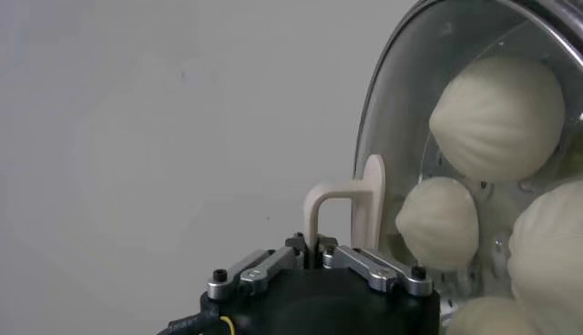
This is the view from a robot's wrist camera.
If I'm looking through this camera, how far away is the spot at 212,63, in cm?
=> 46.0 cm from the camera.
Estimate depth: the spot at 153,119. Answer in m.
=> Maybe 0.471 m.
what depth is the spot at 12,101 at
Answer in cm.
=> I'd estimate 45.9 cm.
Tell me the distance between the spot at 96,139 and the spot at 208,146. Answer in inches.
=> Around 7.0 in, point to point.
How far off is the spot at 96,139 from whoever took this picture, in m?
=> It's roughly 0.473 m from the lens.
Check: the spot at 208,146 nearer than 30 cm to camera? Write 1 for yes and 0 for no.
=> 0
